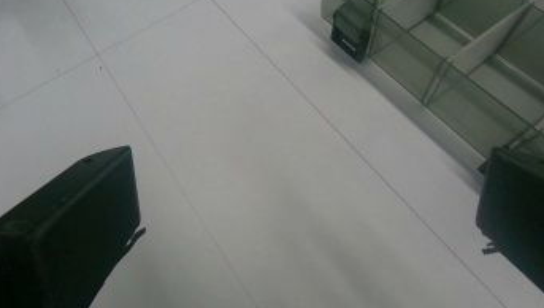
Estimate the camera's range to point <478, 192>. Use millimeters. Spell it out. One hundred eighty-one millimetres
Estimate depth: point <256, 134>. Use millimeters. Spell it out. Two hundred seven millimetres
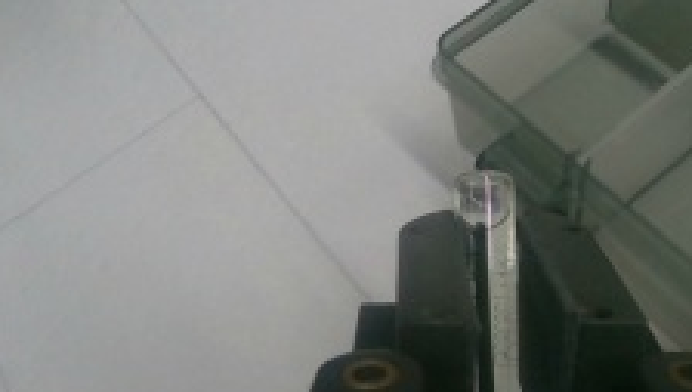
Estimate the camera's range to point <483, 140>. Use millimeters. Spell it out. One hundred sixty-three millimetres
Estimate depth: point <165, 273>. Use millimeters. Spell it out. Two hundred one millimetres
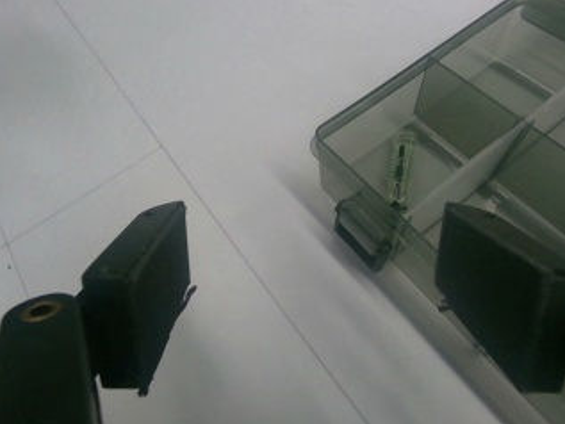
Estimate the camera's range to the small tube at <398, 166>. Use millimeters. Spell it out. One hundred eighty-four millimetres
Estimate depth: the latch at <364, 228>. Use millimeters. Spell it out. One hundred forty-six millimetres
